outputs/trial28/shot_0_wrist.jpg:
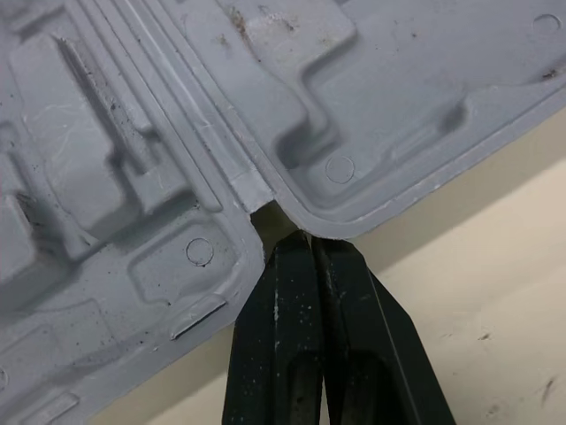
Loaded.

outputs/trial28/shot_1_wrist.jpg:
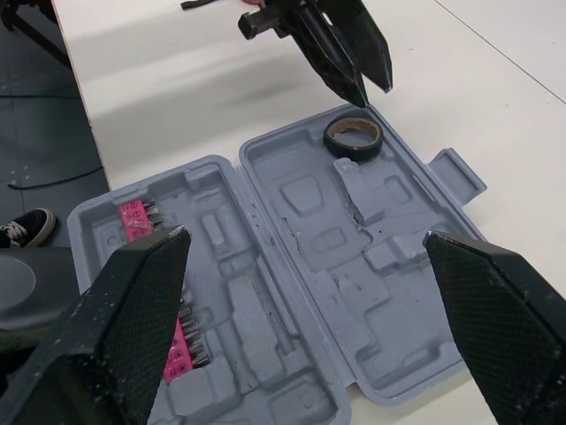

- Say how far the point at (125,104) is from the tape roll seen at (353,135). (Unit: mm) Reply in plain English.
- Roughly 215 mm.
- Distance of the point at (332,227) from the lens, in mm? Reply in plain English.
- The depth is 248 mm.
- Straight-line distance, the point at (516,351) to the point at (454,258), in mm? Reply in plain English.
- Around 27 mm.
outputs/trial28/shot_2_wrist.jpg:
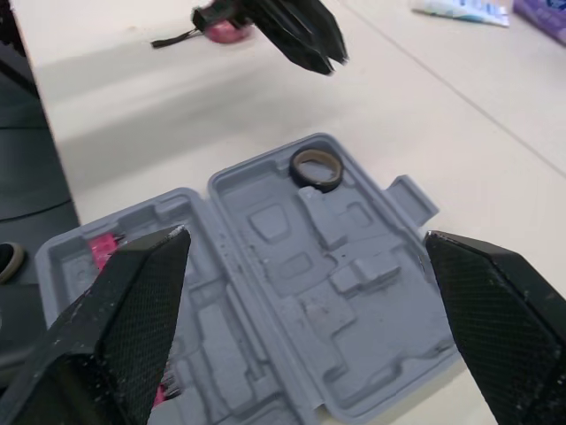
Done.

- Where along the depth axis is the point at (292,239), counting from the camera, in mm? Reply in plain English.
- I'd estimate 265 mm.
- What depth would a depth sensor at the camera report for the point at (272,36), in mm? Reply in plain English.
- Somewhere near 236 mm.
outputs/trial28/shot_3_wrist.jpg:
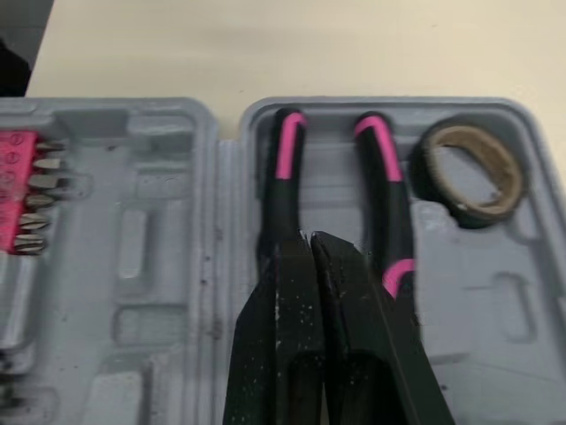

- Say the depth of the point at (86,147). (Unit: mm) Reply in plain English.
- Roughly 137 mm from the viewpoint.
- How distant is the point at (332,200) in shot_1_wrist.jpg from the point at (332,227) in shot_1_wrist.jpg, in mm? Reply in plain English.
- It's about 22 mm.
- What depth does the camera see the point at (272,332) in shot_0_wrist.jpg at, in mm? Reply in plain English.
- Around 61 mm.
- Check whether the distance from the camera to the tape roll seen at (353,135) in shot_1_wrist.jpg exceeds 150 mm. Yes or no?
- Yes.
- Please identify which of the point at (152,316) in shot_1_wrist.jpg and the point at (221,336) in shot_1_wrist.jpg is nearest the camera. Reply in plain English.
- The point at (152,316) in shot_1_wrist.jpg is nearer the lens.
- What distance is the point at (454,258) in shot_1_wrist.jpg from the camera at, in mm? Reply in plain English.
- Roughly 87 mm from the viewpoint.
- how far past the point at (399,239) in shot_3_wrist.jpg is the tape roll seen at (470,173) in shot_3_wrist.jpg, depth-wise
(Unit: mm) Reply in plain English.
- The tape roll seen at (470,173) in shot_3_wrist.jpg sits 22 mm further back.
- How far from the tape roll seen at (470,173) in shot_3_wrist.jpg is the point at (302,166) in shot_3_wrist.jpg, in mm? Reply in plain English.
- approx 67 mm
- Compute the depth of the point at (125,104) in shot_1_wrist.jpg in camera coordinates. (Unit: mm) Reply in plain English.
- Roughly 325 mm.
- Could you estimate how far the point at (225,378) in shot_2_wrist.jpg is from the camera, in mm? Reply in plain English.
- Somewhere near 206 mm.
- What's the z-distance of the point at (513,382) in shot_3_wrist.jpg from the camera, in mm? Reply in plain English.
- The camera is 114 mm from the point at (513,382) in shot_3_wrist.jpg.
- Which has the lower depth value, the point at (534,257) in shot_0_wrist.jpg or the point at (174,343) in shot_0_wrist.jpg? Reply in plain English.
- That's the point at (174,343) in shot_0_wrist.jpg.
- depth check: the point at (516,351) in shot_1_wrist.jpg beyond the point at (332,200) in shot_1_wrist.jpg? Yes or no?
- No.
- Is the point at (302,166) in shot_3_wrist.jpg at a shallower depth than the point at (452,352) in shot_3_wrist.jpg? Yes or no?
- No.
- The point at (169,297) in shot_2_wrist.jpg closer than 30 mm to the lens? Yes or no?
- No.
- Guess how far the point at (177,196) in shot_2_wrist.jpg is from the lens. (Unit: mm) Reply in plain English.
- The depth is 268 mm.
